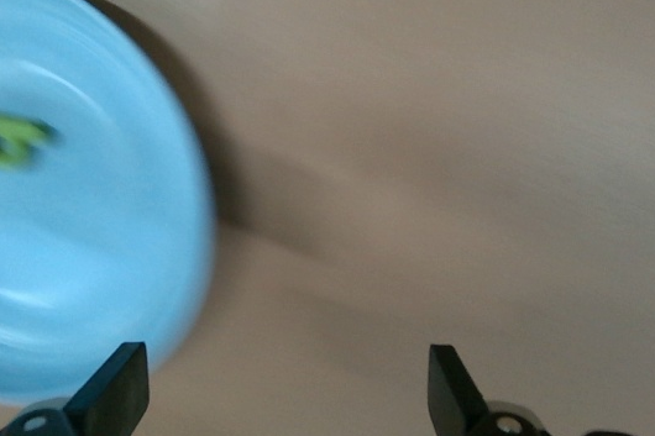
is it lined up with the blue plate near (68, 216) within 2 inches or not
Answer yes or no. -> No.
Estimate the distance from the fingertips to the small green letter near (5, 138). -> Approximately 16.6 centimetres.
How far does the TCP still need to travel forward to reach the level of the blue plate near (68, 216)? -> Approximately 6.5 centimetres.
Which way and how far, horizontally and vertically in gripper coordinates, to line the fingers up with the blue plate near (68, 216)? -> Left by 10.8 centimetres / up by 4.4 centimetres.
